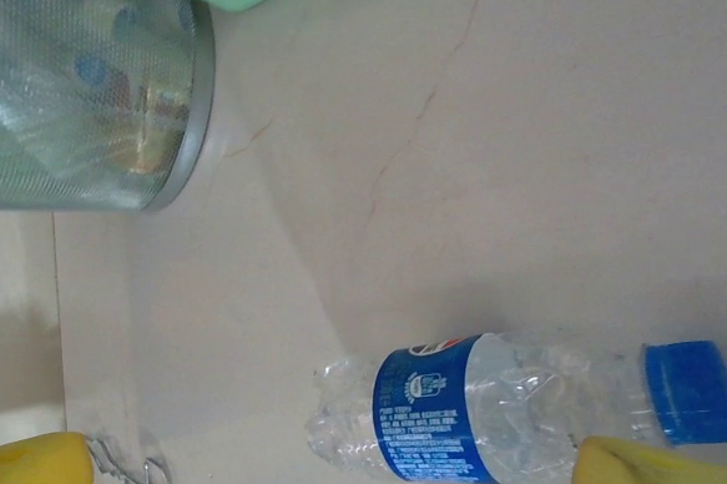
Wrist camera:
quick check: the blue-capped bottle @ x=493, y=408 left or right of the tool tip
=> Right
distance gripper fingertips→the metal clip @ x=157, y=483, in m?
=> Approximately 0.427 meters
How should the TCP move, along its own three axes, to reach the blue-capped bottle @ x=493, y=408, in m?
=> Right: 0.055 meters / down: 0.040 meters / forward: 0.061 meters
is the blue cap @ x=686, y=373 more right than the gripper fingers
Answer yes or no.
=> Yes
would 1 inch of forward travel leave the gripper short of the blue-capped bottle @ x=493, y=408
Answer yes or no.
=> Yes
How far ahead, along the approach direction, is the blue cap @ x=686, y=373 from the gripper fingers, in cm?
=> Approximately 4.6 centimeters
